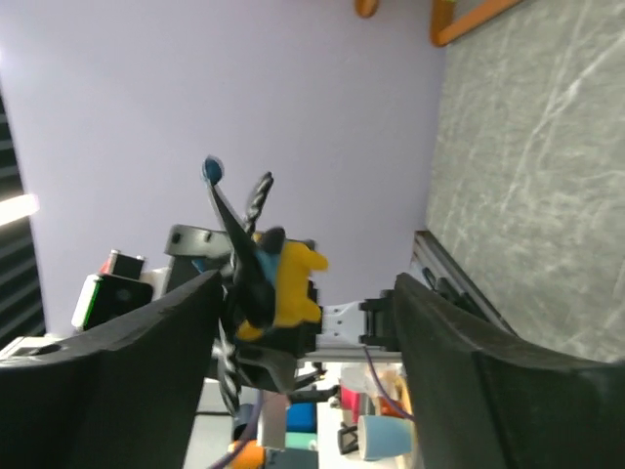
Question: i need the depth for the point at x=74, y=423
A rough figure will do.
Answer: 6 cm

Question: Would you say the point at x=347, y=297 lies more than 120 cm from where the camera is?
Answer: no

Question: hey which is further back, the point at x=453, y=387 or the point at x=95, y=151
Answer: the point at x=95, y=151

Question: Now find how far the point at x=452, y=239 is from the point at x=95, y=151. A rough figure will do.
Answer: 73 cm

